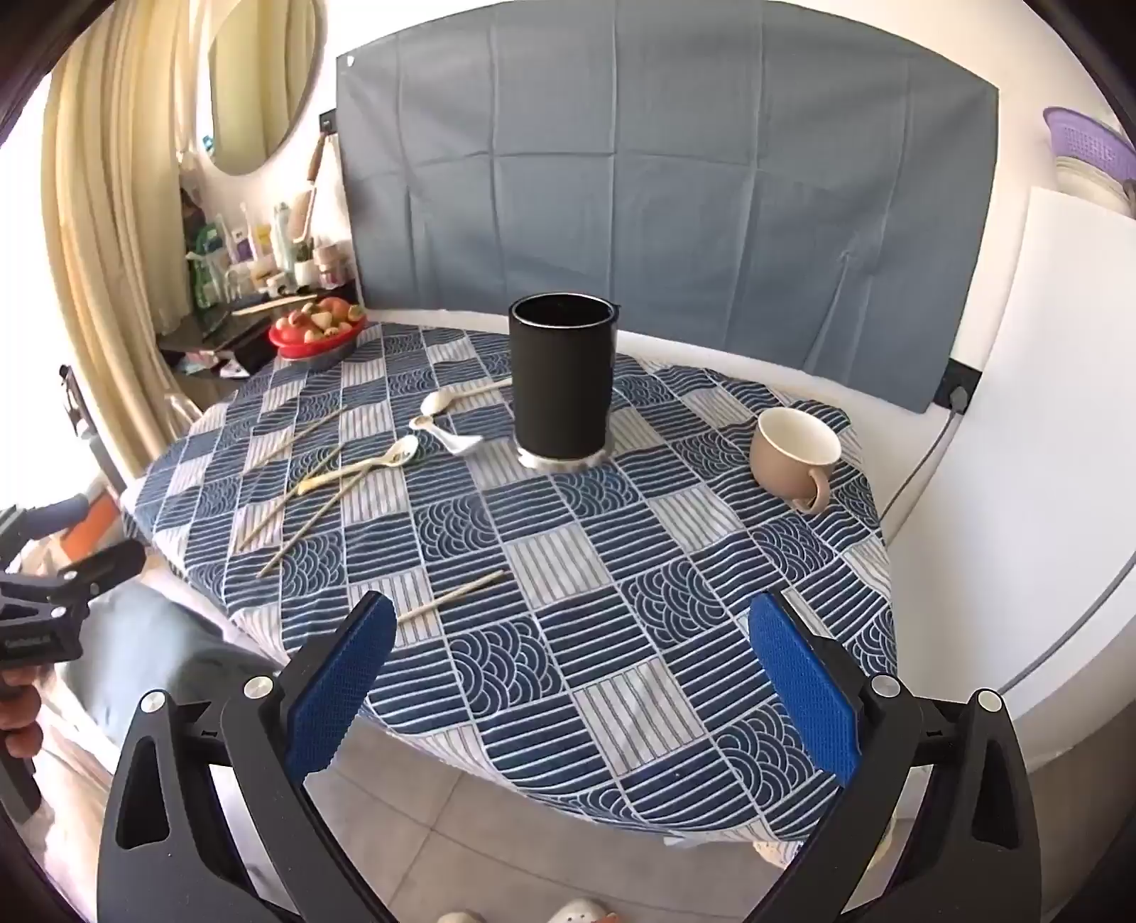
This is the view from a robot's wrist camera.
the black cylindrical utensil holder located at (561,334) overall length: 18cm
nearer the camera, the chopstick located at (333,453) or the black cylindrical utensil holder located at (561,334): the black cylindrical utensil holder
grip width for the black cylindrical utensil holder located at (561,334): 10cm
